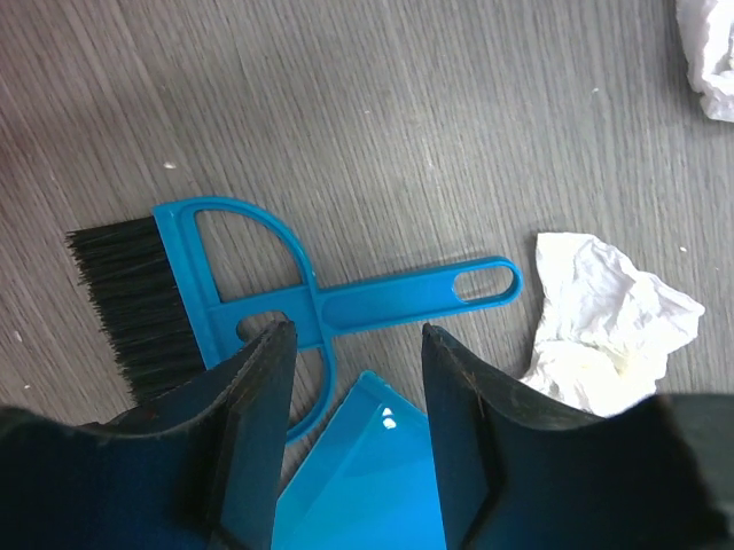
Does the photo show a blue brush?
=> Yep
Find the real distance, not the image one, between pixel (135, 186) and pixel (594, 334). A rough figure will do. Tell me briefly.
=> I'd say 179 millimeters.
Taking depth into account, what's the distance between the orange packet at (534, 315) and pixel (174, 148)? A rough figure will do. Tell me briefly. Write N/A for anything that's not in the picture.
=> N/A
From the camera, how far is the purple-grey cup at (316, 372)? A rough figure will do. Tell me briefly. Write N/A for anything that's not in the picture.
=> N/A
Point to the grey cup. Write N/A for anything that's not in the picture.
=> N/A
